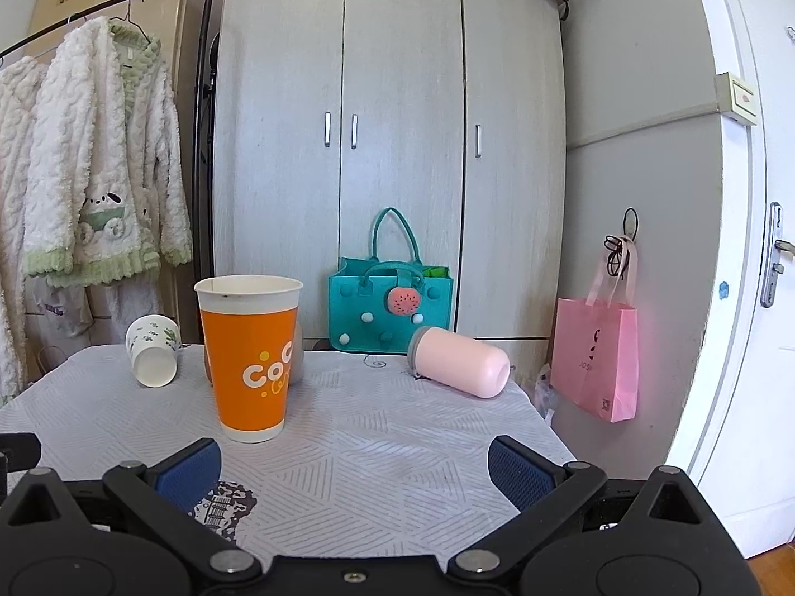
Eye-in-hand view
Q1. To bring the pink bag at (597, 360) to the wardrobe at (393, 153), is the motion to the right or to the left in the image?
A1. left

Q2. Is the orange paper cup at (252, 360) under 1.7 inches wide?
A2. No.

Q3. Which direction, right or left, would a robot push the pink cup at (458, 361) to get it to the orange paper cup at (252, 360)?
A3. left

Q4. Answer farther or closer: relative to the camera, which way must the pink bag at (597, 360) move to reach the orange paper cup at (252, 360)?
A4. closer

Q5. Moving the wardrobe at (393, 153) toward the pink cup at (458, 361): up or down, as seen in the picture?
A5. down

Q6. To reach where the wardrobe at (393, 153) sits, must the pink cup at (458, 361) move closer to the camera or farther from the camera?
A6. farther

Q7. Based on the image, is the pink cup at (458, 361) more than 5 inches across?
A7. No.

Q8. The orange paper cup at (252, 360) is the goal: which vertical direction on screen gets the wardrobe at (393, 153) there?
A8. down

